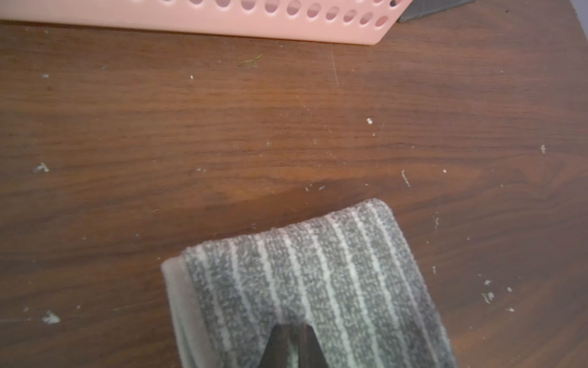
**Question:** what's the real distance point (x=240, y=146) to point (x=287, y=134)
a: 5.3 centimetres
b: 3.2 centimetres
**Answer:** b

**Question:** Is the dishcloth located at (x=316, y=262) nearer to the camera than point (x=240, y=146), or the other way round?
a: the dishcloth located at (x=316, y=262)
b: point (x=240, y=146)
**Answer:** a

**Question:** Which of point (x=193, y=37) and point (x=507, y=156) is at the front, depth-wise?
a: point (x=507, y=156)
b: point (x=193, y=37)
**Answer:** b

**Question:** Quick one: depth of point (x=287, y=134)?
a: 14.7 centimetres
b: 30.8 centimetres
c: 64.3 centimetres
d: 7.0 centimetres
**Answer:** a

